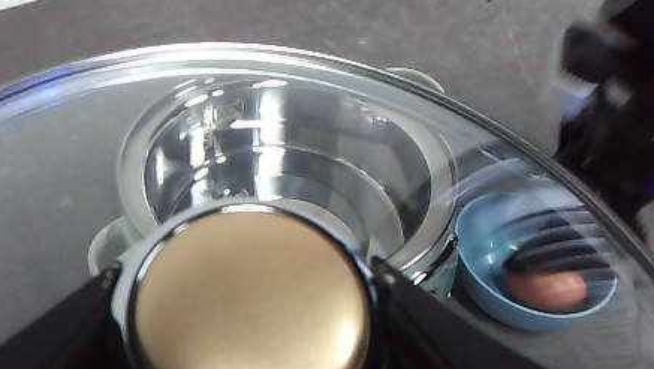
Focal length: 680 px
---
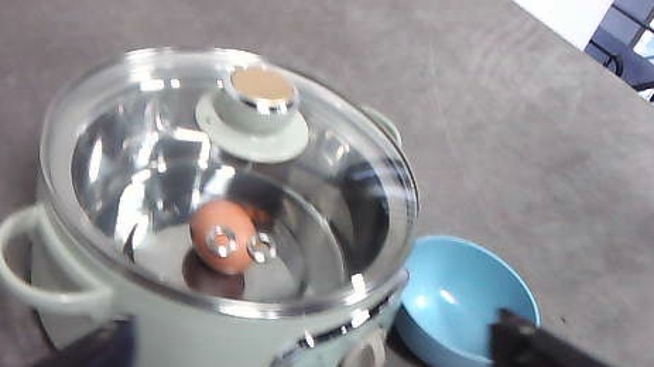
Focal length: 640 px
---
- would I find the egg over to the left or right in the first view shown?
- right
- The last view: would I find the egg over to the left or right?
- left
